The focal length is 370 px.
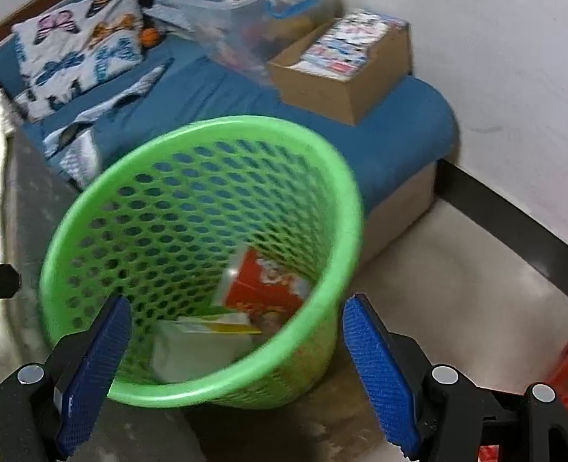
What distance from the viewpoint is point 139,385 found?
203 millimetres

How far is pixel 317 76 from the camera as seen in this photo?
68.1 cm

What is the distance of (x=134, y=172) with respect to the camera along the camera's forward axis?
358mm

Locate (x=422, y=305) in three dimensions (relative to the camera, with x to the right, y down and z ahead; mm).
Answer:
(331, 179, 832)

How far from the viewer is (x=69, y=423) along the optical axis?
0.062 m

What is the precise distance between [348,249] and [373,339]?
13.4 centimetres

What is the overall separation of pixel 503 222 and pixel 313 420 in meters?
0.716

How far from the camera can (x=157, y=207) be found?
39.2 cm

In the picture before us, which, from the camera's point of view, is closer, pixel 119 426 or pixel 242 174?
pixel 119 426

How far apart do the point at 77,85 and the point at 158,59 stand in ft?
1.185

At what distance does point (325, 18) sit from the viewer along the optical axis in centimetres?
81.6

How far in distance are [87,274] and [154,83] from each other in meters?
0.937

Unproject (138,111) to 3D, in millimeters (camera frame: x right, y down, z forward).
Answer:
(-417, -347, 981)

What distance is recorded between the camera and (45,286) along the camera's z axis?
0.268 metres

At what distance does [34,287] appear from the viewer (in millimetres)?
271

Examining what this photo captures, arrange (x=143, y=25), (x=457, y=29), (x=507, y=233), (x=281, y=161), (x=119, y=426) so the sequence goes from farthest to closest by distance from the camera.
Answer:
(x=143, y=25) → (x=507, y=233) → (x=457, y=29) → (x=281, y=161) → (x=119, y=426)

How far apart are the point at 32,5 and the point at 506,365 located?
237.6 centimetres

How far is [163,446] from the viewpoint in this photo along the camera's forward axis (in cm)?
30.3

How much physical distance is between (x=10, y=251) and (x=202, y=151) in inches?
8.54

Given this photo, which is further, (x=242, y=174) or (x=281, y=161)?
(x=242, y=174)

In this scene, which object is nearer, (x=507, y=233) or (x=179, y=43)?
(x=507, y=233)

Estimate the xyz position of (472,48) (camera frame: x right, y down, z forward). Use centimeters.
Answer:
(39.1, -35.1, 61.2)

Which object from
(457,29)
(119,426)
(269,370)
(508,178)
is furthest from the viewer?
(508,178)
